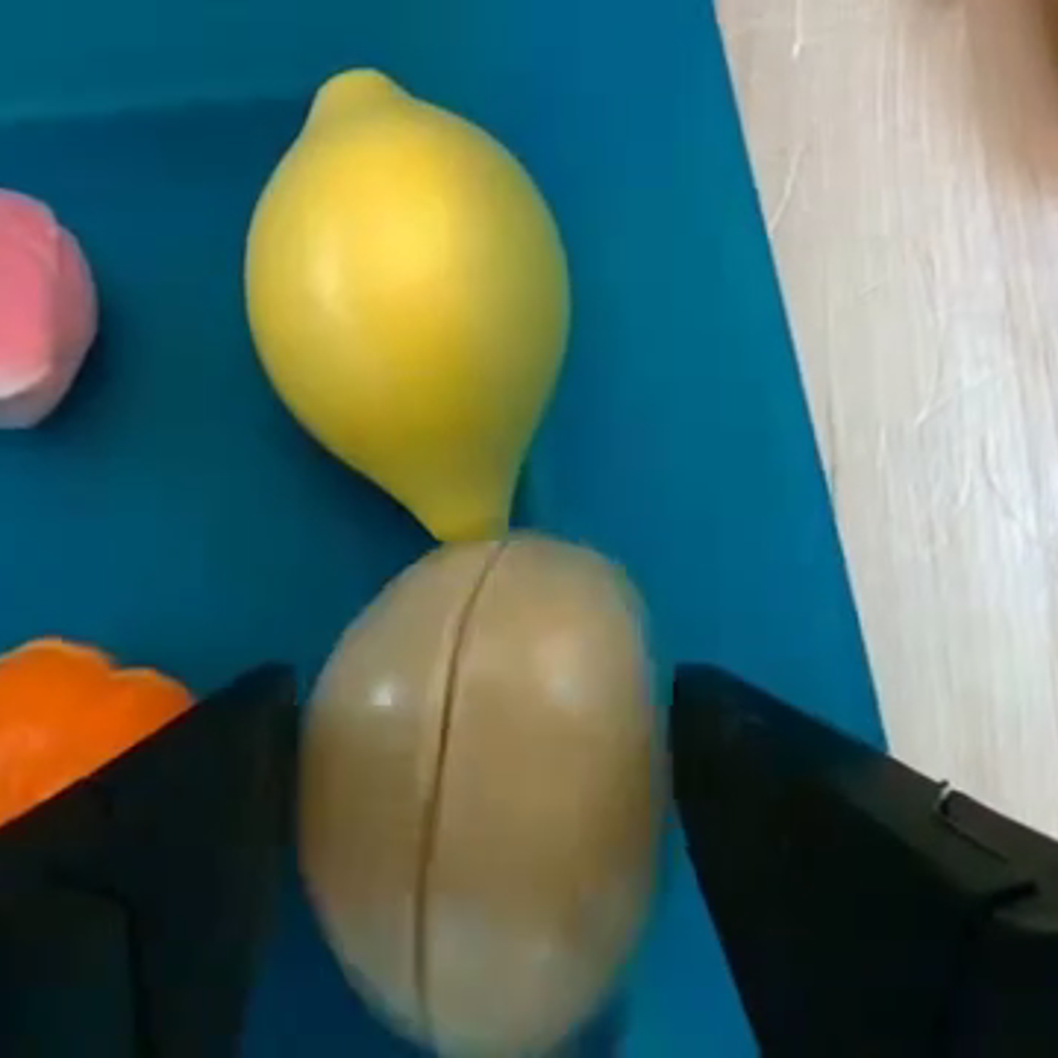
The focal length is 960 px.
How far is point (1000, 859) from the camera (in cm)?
6.2
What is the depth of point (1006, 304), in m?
0.169
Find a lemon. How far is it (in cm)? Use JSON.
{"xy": [407, 295], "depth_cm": 11.4}
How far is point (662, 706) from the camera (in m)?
0.112
